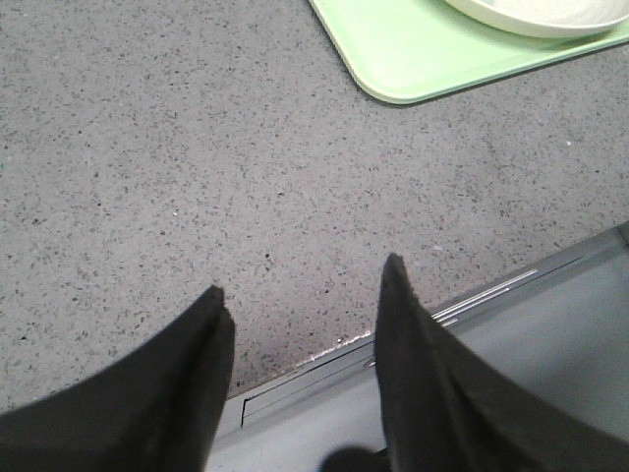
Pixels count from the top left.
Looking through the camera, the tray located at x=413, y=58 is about 36 cm away.
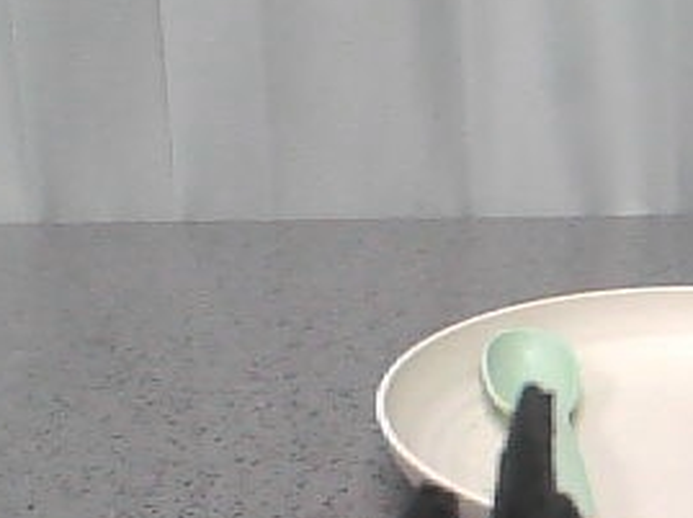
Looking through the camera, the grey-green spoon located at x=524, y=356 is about 46 cm away.
